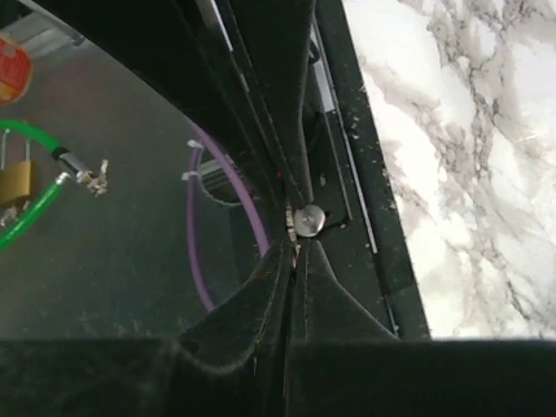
The distance from the camera to the point at (423, 175) is 418mm.
The distance of the point at (86, 178) from the point at (340, 220) is about 297mm.
The range from the camera to the point at (314, 130) is 467mm.
In this photo, of the point at (478, 328) and the point at (340, 220), the more distant one is the point at (340, 220).
